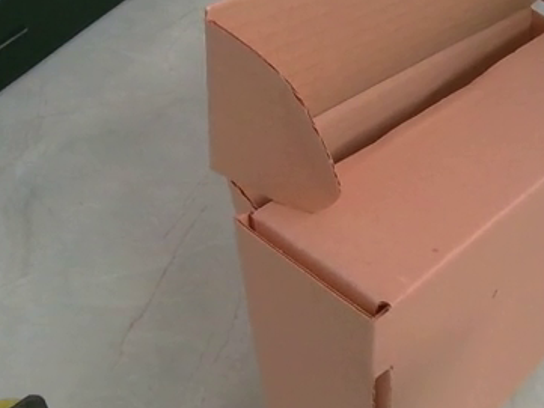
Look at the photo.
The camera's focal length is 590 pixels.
The point at (238, 85) has a depth from the camera of 103 millimeters.
The depth at the point at (519, 124) is 132 millimeters.
The point at (498, 85) and the point at (279, 77) differ in depth, and the closer of them is the point at (279, 77).
Between the point at (538, 277) and the point at (268, 185), the one that comes first in depth is the point at (268, 185).
The point at (513, 149) appears at a camera distance of 125 millimeters.
As the crow flies, the point at (513, 149) to the point at (268, 185) is 55 millimeters.
